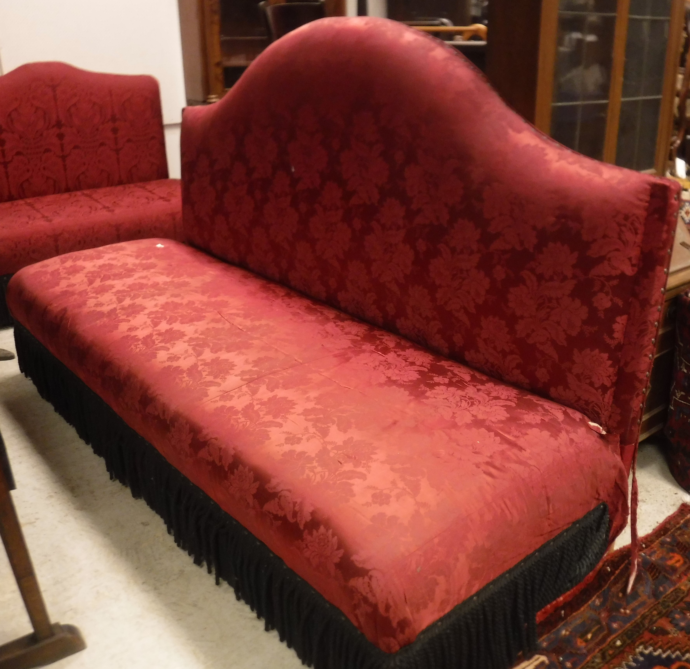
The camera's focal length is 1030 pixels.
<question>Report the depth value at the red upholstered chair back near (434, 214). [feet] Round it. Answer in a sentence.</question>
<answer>The range from the camera to the red upholstered chair back near (434, 214) is 8 ft.</answer>
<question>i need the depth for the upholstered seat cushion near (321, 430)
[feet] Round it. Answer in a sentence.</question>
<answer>The camera is separated from the upholstered seat cushion near (321, 430) by 7 ft.</answer>
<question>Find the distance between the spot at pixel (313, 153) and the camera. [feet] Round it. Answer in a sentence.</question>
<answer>The z-distance from the camera to the spot at pixel (313, 153) is 9 ft.</answer>
